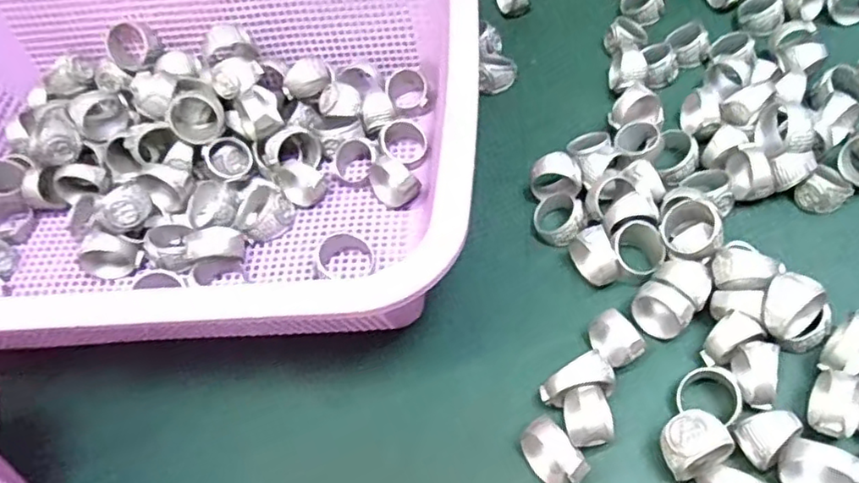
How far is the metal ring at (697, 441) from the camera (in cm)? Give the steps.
Edges: (664, 461), (726, 426)
True span: about 2.8 cm
Span in pixels = sqrt((726 - 664)^2 + (461 - 426)^2) = 71 px
Focal length: about 640 px
Depth = focal length * true span / span in pixels = 640 * 2.8 / 71 = 25.2 cm
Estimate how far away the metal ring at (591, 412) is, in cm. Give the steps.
Edges: (588, 384), (588, 447)
True span: about 2.5 cm
Span in pixels = 447 - 384 = 63 px
Depth = focal length * true span / span in pixels = 640 * 2.5 / 63 = 25.4 cm
